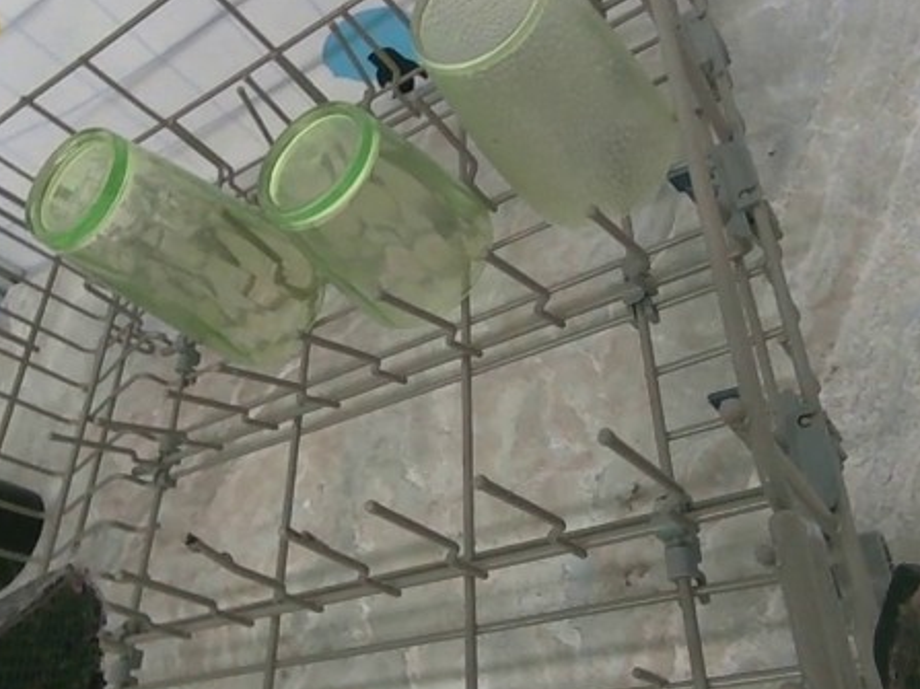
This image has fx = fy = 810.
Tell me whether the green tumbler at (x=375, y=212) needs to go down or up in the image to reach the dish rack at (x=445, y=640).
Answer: down
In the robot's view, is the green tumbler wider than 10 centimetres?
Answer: no
